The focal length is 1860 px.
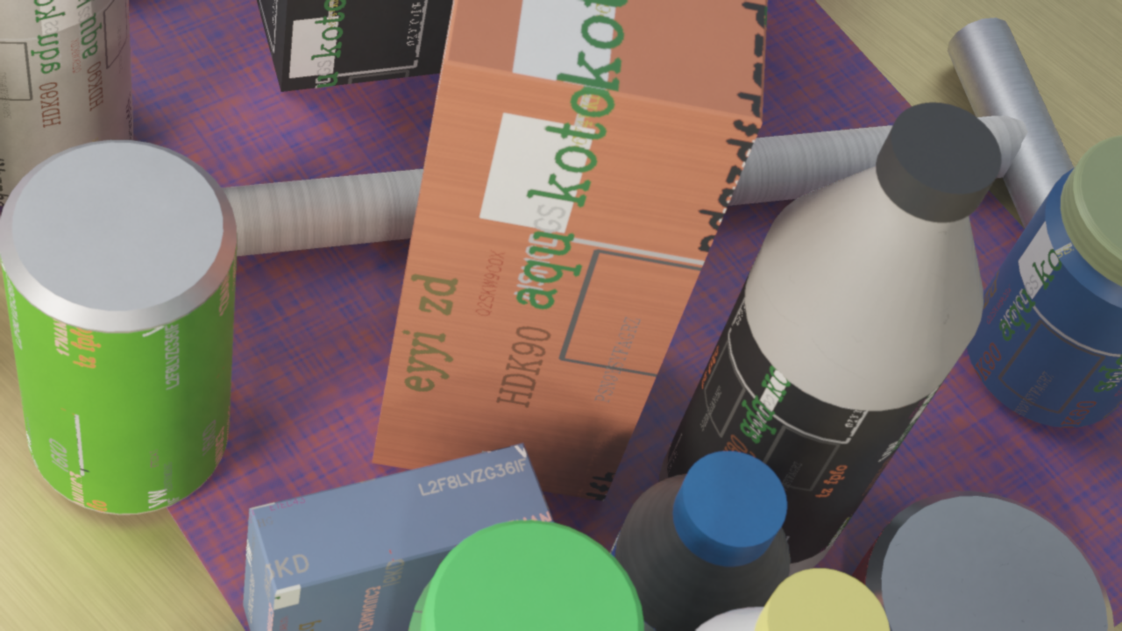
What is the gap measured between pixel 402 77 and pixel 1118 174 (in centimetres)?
27.3

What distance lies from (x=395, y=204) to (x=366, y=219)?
0.012 metres

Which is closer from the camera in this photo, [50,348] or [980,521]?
[50,348]

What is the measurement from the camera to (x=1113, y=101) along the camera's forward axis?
0.786 m

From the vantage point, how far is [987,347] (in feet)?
2.227

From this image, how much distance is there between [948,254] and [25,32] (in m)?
0.292

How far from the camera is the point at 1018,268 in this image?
653 millimetres

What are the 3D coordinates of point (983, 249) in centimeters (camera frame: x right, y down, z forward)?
(16.6, -2.6, 73.0)

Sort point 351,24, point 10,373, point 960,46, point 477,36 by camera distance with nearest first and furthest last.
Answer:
point 477,36 < point 10,373 < point 351,24 < point 960,46

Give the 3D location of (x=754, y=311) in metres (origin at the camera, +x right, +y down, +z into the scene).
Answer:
(0.056, -0.001, 0.538)

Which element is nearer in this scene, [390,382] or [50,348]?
[50,348]

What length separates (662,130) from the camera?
1.545 feet

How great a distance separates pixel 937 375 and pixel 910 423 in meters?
0.031

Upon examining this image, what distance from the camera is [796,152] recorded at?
0.707 metres

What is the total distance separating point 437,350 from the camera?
1.866 ft

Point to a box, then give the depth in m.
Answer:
(564, 224), 0.509 m

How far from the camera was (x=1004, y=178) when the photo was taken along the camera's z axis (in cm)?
74.0

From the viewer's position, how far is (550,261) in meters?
0.524
